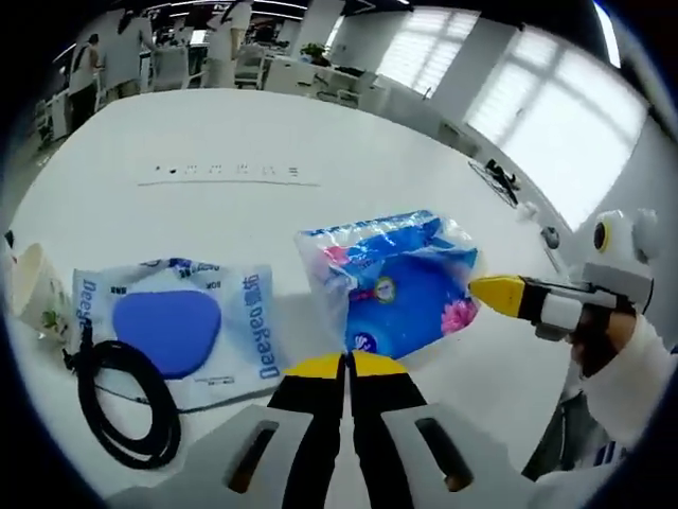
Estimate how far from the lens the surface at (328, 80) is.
243.7 cm

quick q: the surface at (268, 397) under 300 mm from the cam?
yes

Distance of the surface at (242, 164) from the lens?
30.7 cm

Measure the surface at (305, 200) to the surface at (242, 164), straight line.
12.6 cm

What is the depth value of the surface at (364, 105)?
242.4 cm

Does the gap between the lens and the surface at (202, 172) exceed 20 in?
no

